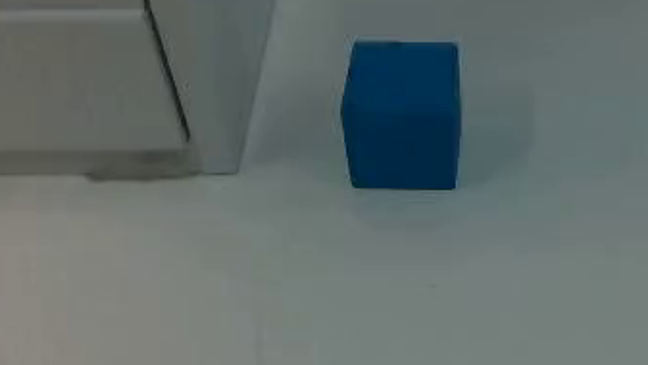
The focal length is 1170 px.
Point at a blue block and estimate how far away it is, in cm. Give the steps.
Pixel: (402, 89)
Edges: (400, 43), (400, 187)
Apparent size = 187 - 43 = 144 px
True size ≈ 6.6 cm
Distance = focal length · true size / apparent size = 1170 · 6.6 / 144 = 53.6 cm
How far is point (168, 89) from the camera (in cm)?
52.0
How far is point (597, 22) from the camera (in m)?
0.641
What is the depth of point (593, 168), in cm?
56.8
